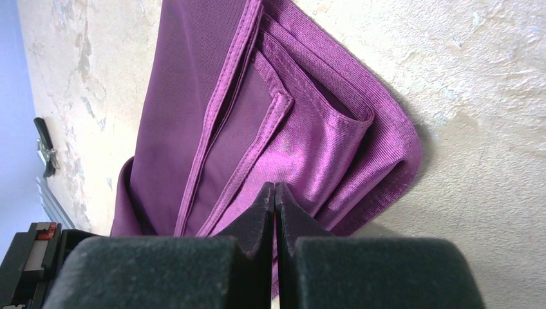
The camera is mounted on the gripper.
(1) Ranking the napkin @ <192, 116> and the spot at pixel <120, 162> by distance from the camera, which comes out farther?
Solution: the spot at pixel <120, 162>
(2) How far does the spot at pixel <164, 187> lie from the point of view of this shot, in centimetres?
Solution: 22.6 cm
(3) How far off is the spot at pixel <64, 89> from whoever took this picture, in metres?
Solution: 0.377 m
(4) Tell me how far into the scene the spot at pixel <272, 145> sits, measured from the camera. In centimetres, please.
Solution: 14.8 cm
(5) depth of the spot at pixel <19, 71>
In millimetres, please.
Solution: 511 mm
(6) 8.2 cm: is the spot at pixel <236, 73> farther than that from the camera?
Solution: yep
